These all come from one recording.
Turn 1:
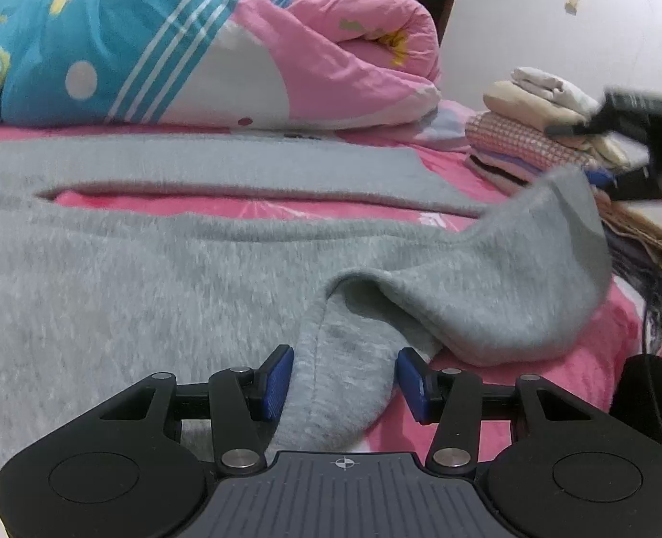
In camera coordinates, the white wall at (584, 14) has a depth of 38.7 inches.
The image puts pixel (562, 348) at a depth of 8.5 inches.
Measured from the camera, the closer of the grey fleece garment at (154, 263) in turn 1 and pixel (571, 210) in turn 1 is the grey fleece garment at (154, 263) in turn 1.
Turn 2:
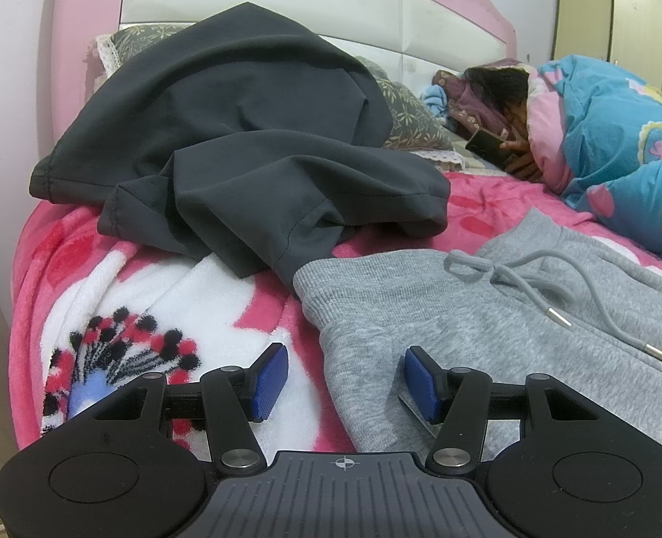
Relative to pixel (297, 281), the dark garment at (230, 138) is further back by 2.5 inches.
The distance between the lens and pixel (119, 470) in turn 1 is 2.0 inches.
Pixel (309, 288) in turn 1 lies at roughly 8.4 inches from the camera.
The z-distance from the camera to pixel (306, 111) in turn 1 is 20.1 inches.
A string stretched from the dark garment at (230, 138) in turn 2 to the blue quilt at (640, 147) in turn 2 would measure 25.7 inches.
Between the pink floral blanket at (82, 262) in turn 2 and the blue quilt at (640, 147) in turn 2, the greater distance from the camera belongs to the blue quilt.
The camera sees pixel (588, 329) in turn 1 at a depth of 10.3 inches.
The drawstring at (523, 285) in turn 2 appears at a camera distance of 8.2 inches.
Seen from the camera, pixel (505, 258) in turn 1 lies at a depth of 8.2 inches.
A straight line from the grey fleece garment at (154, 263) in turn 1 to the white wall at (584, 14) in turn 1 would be 73.7 inches long.
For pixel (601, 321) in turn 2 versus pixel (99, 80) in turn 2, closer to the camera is pixel (601, 321) in turn 2.
